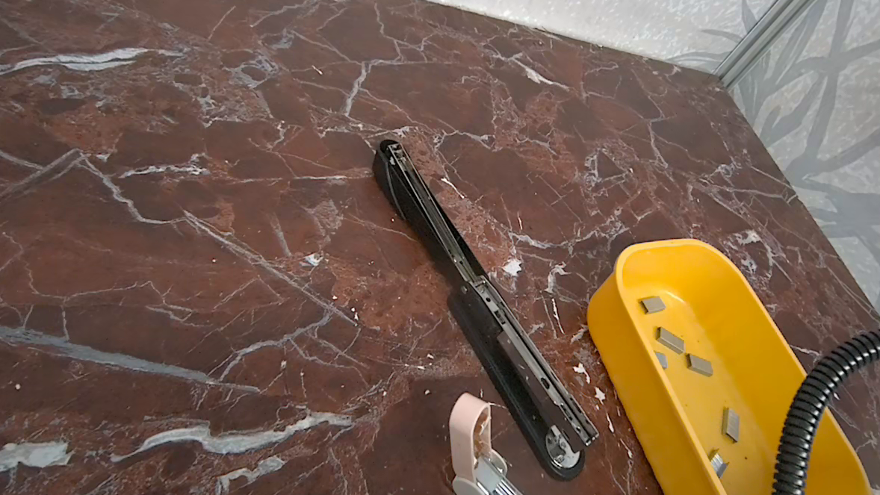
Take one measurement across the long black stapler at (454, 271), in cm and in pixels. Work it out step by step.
Physical size ≈ 28.2 cm
Opposite edges: (377, 153), (582, 467)
Apparent size = √((582 - 377)² + (467 - 153)²) = 375 px
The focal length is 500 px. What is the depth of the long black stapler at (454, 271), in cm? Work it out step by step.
Distance from the camera = focal length × physical size / apparent size = 500 × 28.2 / 375 = 37.6 cm
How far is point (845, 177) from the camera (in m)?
0.784
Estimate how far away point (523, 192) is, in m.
0.513
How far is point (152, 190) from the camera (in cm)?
35.2
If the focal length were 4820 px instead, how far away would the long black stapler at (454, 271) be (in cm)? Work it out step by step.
Distance from the camera = focal length × physical size / apparent size = 4820 × 28.2 / 375 = 362.5 cm
